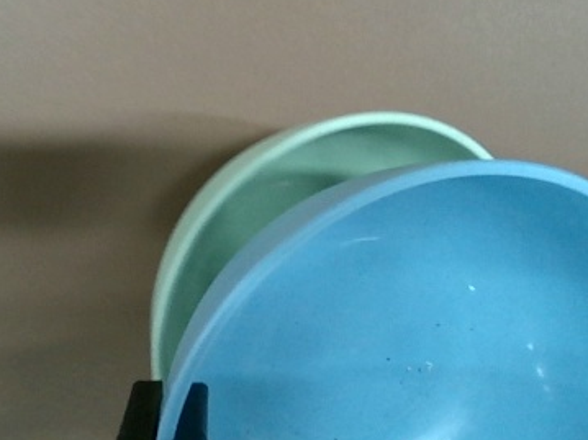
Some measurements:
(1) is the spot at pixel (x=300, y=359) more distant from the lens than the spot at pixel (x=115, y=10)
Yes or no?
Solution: no
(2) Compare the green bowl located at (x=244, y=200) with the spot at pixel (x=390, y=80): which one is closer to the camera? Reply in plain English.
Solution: It looks like the green bowl located at (x=244, y=200) is nearer.
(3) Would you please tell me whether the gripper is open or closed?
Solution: Slightly open, around the blue bowl's rim
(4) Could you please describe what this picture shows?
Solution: A blue bowl sits in front of a pale green bowl against a plain brown surface, with the dark tips of a gripper at the bottom edge.
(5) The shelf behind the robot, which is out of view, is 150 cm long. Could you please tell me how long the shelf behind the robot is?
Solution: 150 cm
